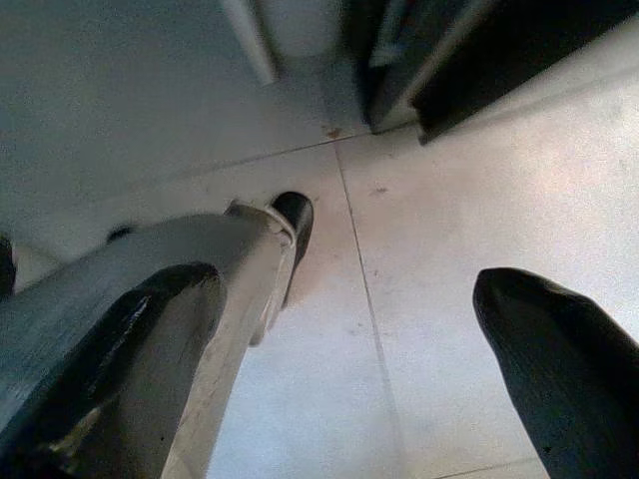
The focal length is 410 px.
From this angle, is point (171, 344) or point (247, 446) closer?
point (171, 344)

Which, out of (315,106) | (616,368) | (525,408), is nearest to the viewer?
(616,368)

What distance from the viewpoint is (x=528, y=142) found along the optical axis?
1.925 feet

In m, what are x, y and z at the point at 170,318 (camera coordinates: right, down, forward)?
(-0.028, 0.016, 0.076)

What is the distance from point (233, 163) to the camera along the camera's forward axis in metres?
0.603

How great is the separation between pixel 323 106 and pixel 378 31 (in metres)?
0.169

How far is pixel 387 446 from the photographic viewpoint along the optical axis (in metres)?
0.648

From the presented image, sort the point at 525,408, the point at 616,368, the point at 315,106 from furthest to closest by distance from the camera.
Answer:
the point at 315,106, the point at 525,408, the point at 616,368

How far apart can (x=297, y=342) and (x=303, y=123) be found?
33.5cm

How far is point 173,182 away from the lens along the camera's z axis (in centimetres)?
60.8

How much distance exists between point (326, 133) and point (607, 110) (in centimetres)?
40.8

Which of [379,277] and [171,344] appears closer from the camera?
[171,344]

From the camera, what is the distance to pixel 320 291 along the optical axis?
2.031 feet

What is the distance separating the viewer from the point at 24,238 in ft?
2.042

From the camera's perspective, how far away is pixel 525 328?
0.081m

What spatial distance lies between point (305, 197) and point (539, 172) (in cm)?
34.8

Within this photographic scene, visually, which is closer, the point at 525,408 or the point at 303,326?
the point at 525,408

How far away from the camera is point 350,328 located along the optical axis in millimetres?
624

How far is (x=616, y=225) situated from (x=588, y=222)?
42mm

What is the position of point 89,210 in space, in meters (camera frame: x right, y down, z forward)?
(-0.357, -0.040, 0.617)

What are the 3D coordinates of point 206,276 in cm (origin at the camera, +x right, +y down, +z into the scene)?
(-2.7, 1.0, 9.5)

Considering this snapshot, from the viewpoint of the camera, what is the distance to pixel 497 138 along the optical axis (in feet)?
1.926

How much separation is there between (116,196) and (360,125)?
0.386 m
